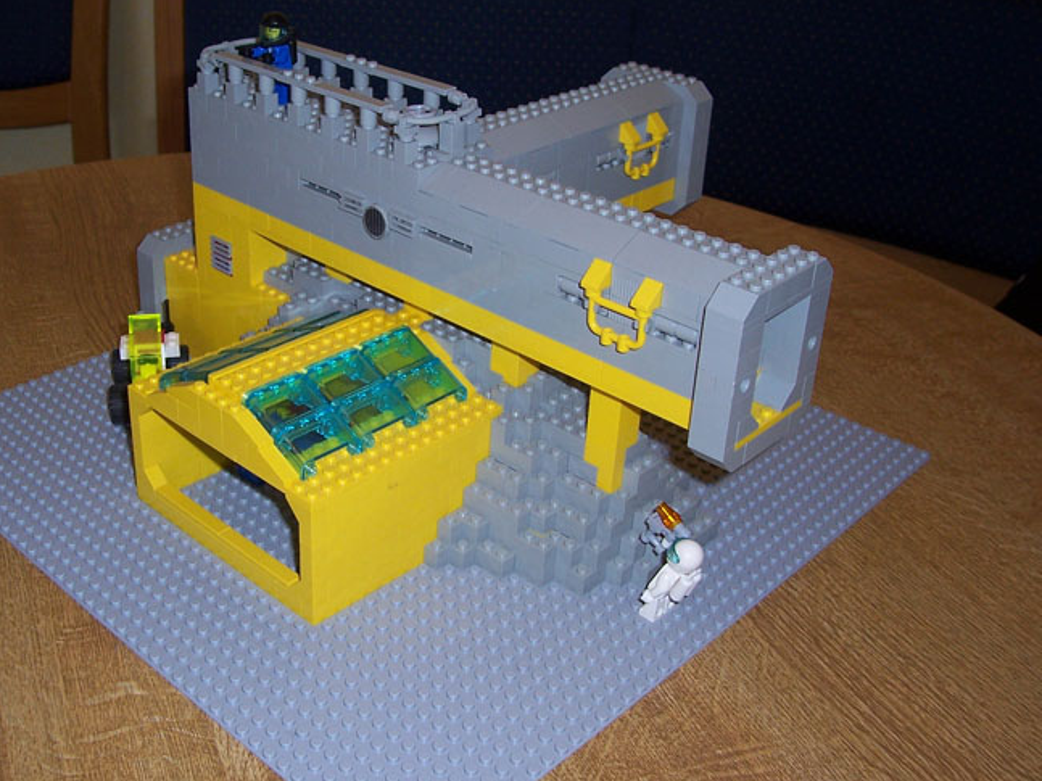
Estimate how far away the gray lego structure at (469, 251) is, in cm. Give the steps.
Edge pixels: (202, 49), (819, 359)
True size ≈ 33.7 cm
Apparent size = sqrt((819 - 202)^2 + (359 - 49)^2) = 690 px
Focal length ≈ 1260 px
Distance = focal length * true size / apparent size = 1260 * 33.7 / 690 = 61.5 cm
